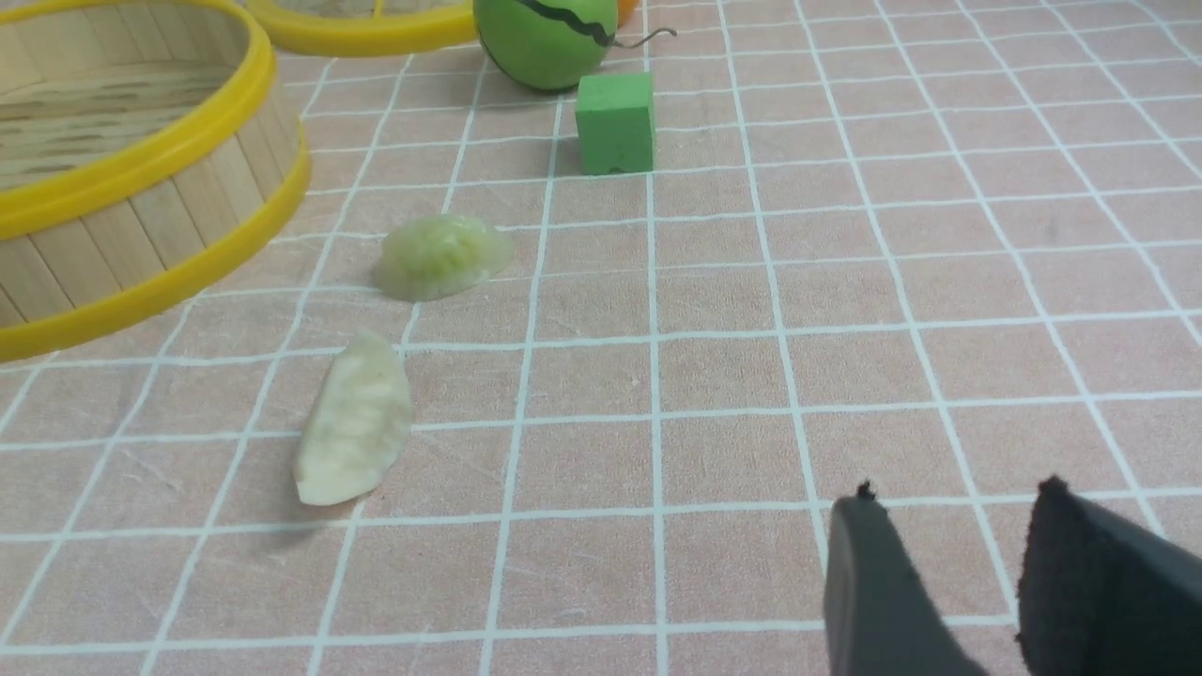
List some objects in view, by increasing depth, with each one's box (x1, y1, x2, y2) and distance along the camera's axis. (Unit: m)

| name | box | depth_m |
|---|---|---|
| yellow wooden round basket | [0, 0, 311, 361] | 0.328 |
| pale green lump | [372, 214, 514, 302] | 0.342 |
| green cube | [576, 72, 655, 175] | 0.387 |

